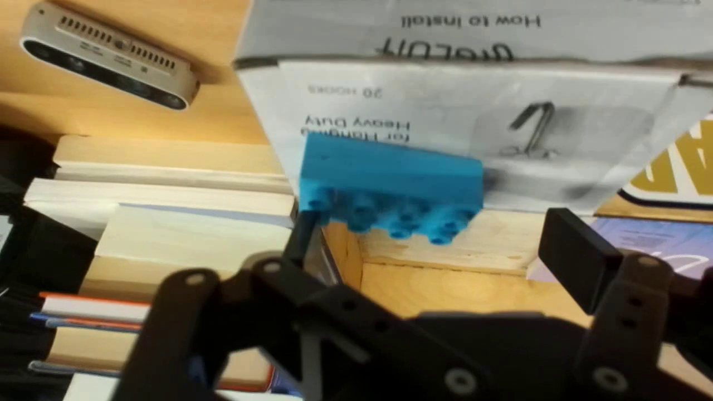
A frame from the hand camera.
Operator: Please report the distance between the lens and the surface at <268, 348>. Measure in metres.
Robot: That's 0.114 metres.
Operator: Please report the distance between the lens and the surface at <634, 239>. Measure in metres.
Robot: That's 0.314 metres.
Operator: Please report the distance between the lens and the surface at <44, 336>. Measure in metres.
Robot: That's 0.336 metres.
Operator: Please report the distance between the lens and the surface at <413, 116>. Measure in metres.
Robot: That's 0.130 metres.
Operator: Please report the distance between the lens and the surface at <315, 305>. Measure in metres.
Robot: That's 0.090 metres.
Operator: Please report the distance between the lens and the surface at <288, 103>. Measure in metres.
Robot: That's 0.132 metres.
